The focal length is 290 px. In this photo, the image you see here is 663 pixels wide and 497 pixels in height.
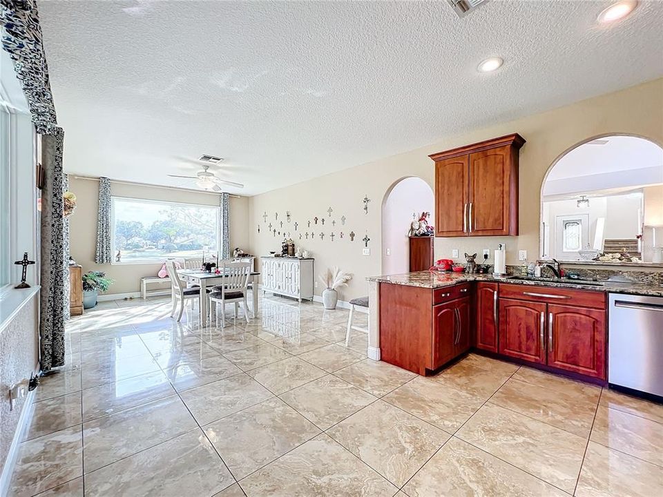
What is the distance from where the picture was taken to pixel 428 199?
6110 mm

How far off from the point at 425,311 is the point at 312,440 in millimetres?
1449

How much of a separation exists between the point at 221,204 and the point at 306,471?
281 inches

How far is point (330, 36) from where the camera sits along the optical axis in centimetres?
200

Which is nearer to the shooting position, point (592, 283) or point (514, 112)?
point (592, 283)

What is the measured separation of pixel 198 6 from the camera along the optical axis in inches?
68.3

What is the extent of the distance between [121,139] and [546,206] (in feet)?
17.4

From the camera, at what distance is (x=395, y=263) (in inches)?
213

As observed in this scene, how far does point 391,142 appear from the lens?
4053mm

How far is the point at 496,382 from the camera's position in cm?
261

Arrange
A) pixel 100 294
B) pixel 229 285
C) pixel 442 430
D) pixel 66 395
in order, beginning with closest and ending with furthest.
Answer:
pixel 442 430, pixel 66 395, pixel 229 285, pixel 100 294

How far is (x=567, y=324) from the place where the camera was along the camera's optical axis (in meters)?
2.62

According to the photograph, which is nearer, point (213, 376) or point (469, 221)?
point (213, 376)

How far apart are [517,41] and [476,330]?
2612mm

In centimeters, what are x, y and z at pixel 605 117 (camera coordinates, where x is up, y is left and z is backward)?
(123, -256, -276)

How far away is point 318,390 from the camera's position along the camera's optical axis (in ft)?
8.06

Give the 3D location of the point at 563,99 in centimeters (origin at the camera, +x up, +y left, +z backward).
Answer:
(145, -224, -285)

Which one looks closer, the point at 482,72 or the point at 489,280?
the point at 482,72

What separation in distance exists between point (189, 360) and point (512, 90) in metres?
4.09

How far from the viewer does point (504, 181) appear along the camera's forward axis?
317 cm

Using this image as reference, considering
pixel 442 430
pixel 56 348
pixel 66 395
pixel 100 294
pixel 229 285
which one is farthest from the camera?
pixel 100 294

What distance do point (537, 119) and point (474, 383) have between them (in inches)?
110

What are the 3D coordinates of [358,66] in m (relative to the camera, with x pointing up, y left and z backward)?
(1.44, -0.21, -2.33)
